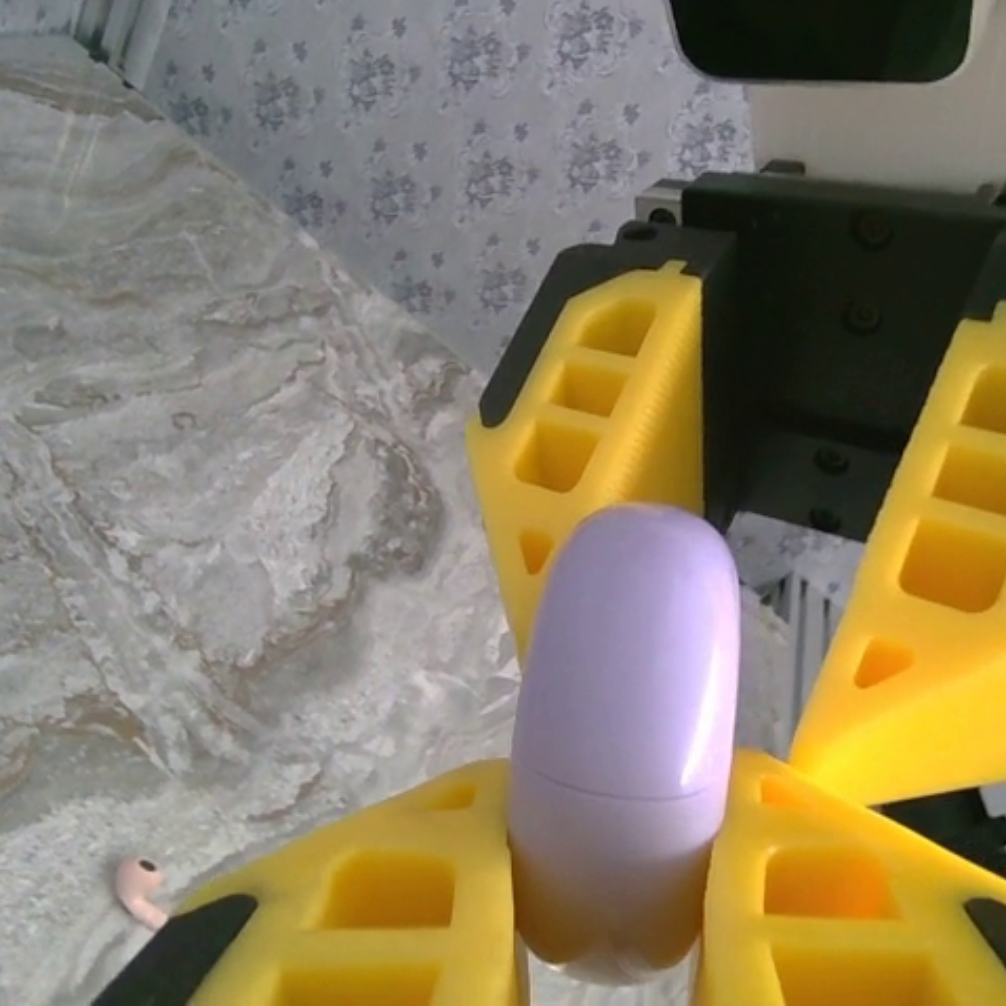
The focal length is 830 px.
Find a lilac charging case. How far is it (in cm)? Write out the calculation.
Position in the image: (628, 706)
Edges: (516, 729), (731, 758)
Apparent size = sqrt((731 - 516)^2 + (758 - 729)^2) = 217 px
Real size ≈ 1.9 cm
Distance from the camera = focal length * real size / apparent size = 830 * 1.9 / 217 = 7.3 cm
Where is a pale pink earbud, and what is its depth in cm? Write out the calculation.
Position in the image: (135, 878)
Edges: (136, 859), (144, 924)
Apparent size = sqrt((144 - 136)^2 + (924 - 859)^2) = 65 px
Real size ≈ 2.3 cm
Distance from the camera = focal length * real size / apparent size = 830 * 2.3 / 65 = 29.4 cm
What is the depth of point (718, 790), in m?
0.071
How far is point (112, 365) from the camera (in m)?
0.441
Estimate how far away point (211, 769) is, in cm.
34.6
